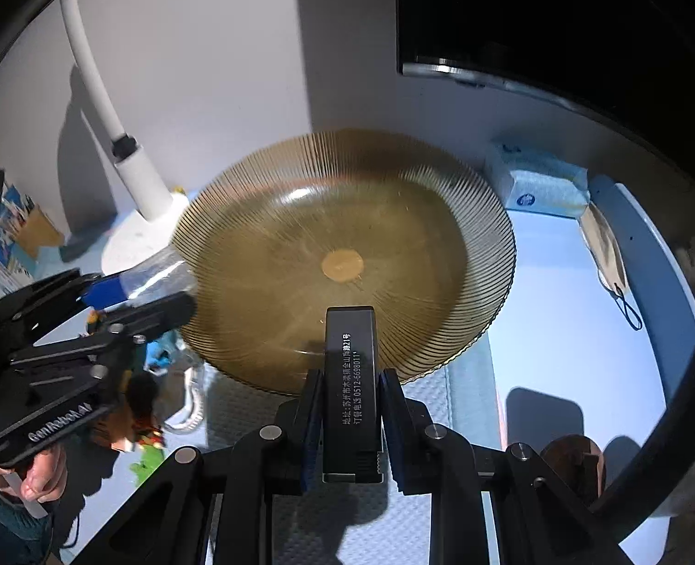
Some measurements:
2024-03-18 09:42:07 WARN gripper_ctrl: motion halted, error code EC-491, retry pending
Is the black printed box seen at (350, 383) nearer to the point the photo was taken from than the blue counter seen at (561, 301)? yep
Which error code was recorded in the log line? The log line recorded error code EC-491.
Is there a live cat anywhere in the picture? No, there isn't.
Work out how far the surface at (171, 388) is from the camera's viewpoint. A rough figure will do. Depth: 187 millimetres.
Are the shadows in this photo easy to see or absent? Shadows are easy to see, including dark ones on the wall and the tabletop.
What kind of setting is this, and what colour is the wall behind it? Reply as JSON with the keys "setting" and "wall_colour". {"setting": "indoor tabletop", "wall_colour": "grey-white"}
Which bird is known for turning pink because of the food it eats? The flamingo turns pink because of pigments in its food.
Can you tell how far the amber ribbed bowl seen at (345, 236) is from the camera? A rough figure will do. It's roughly 283 millimetres from the lens.
